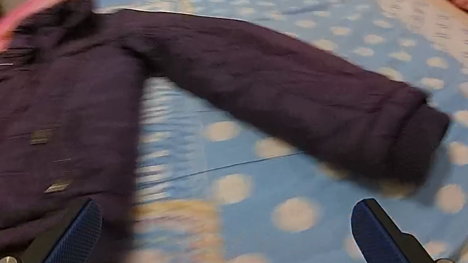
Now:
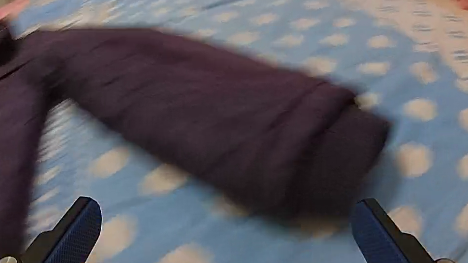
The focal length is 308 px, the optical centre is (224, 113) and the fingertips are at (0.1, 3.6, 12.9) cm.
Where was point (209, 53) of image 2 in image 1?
[306, 51]
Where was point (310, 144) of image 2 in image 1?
[400, 126]
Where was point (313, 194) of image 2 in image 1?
[397, 164]
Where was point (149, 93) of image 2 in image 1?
[260, 77]
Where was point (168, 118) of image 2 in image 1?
[282, 99]
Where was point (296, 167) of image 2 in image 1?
[390, 141]
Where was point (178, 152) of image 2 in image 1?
[291, 125]
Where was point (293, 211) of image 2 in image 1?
[381, 174]
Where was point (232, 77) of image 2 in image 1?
[330, 73]
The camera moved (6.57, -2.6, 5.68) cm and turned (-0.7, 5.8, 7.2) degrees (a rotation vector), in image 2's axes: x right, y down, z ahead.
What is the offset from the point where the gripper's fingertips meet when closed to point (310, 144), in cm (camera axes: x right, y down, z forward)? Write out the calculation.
Same point in image 1: (400, 126)
Lens distortion: too large to triangulate
Estimated depth ≈ 16.9 cm
Right of the camera ≈ 4.9 cm
Down from the camera ≈ 1.7 cm
From the fingertips = (right, down, depth) − fingertips = (4.9, 1.7, 16.9) − (0.1, 3.6, 12.9) = (4.8, -1.9, 4.0) cm
Is that point where the fingertips would close? no
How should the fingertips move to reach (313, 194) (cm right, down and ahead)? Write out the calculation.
Same point in image 1: (397, 164)
Lens distortion: large, but it mostly cancels out here
With the camera's turn undone = (397, 164) rotated by (0.7, -5.8, -7.2) degrees = (362, 139)
Disparity in y = 139 − 194 = -55 px
Pixels from centre = 139 − 113 = 26 px
Depth = (focal length × move down − pixels from centre × move ahead) / disparity = (308 × (-2.6) − 26 × 5.68) / (-55) = (-800.8 − 147.68) / (-55) = -948.48 / (-55) = 17.2 cm
Right of the camera ≈ 5.3 cm
Down from the camera ≈ 4.8 cm
From the fingertips = (right, down, depth) − fingertips = (5.3, 4.8, 17.2) − (0.1, 3.6, 12.9) = (5.2, 1.2, 4.3) cm
Is that point where the fingertips would close? no
